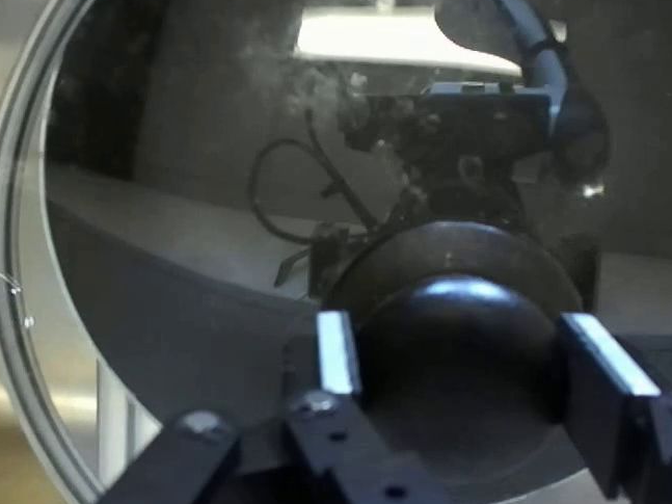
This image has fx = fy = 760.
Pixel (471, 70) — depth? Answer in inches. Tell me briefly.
The estimated depth of pixel (471, 70) from the camera is 7.8 inches.
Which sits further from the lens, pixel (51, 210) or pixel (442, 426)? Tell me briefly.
Of the two, pixel (442, 426) and pixel (51, 210), the farther is pixel (51, 210).
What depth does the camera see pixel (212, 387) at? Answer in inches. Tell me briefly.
Pixel (212, 387) sits 8.9 inches from the camera.
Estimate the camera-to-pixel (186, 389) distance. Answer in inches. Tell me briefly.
From the viewpoint of this photo, pixel (186, 389) is 8.9 inches away.
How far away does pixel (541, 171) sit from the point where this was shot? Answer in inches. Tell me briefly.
The z-distance from the camera to pixel (541, 171) is 8.1 inches.
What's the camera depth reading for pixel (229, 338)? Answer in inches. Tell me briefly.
The distance from the camera to pixel (229, 338) is 8.7 inches.
